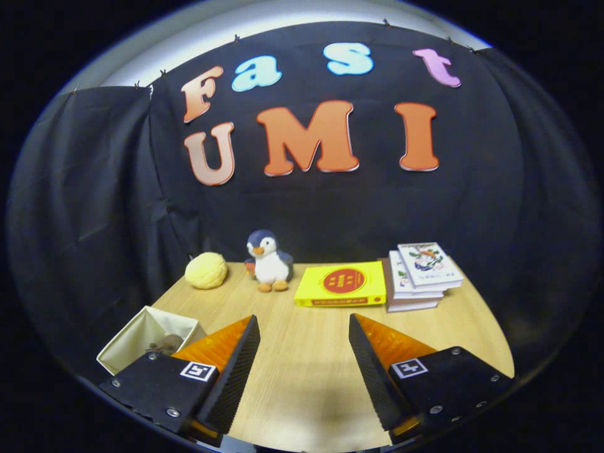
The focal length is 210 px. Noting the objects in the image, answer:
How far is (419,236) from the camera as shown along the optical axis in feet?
2.294

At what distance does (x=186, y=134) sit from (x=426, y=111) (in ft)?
3.475

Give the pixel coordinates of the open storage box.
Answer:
[141, 336]

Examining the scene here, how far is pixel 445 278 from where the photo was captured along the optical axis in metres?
0.437

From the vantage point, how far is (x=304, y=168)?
0.741 m

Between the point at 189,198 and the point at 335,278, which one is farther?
the point at 189,198

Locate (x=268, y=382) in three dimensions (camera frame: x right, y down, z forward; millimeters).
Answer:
(-70, 375, 310)

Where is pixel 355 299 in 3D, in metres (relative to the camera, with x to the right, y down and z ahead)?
(0.141, 0.218, 0.495)

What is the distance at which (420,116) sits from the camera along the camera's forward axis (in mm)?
528

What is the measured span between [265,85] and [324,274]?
2.775 feet

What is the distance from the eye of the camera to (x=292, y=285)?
0.651 m

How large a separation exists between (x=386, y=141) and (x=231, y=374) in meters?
0.755

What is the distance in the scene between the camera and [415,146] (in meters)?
0.584

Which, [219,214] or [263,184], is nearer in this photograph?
[263,184]

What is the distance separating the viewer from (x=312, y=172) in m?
0.738

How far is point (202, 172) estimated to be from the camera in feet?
2.920

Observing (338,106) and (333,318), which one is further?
(338,106)

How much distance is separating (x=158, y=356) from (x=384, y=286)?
538 millimetres
